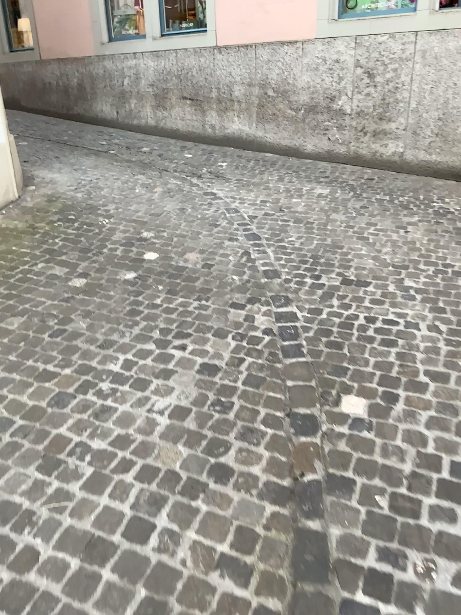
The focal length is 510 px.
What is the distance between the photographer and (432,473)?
1.75 m

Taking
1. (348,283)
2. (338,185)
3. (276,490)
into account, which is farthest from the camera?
(338,185)

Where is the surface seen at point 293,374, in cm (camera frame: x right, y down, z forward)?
(28, 33, 229)

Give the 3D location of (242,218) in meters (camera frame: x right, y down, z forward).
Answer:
(0.11, -0.66, 4.13)

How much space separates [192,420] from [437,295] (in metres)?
1.65

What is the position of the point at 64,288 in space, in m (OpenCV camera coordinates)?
(-0.99, -0.08, 3.08)

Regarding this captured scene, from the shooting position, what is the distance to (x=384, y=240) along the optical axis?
3660mm

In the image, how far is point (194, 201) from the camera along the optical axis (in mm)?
4496

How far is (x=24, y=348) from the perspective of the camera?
99.0 inches

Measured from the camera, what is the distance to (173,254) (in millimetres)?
3500

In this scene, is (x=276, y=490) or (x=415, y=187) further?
(x=415, y=187)

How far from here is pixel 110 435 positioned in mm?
1968

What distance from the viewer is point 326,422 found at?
201 cm

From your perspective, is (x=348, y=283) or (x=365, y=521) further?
(x=348, y=283)

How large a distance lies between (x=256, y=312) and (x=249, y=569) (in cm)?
151

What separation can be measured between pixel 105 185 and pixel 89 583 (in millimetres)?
3999

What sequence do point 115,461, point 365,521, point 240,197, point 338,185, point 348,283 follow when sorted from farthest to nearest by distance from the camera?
1. point 338,185
2. point 240,197
3. point 348,283
4. point 115,461
5. point 365,521

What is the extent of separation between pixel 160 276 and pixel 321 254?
1.10 meters

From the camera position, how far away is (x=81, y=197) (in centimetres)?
457

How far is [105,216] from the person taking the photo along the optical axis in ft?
13.7

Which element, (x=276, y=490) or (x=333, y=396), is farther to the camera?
(x=333, y=396)

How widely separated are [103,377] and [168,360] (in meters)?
0.31

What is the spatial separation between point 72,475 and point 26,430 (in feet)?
1.12
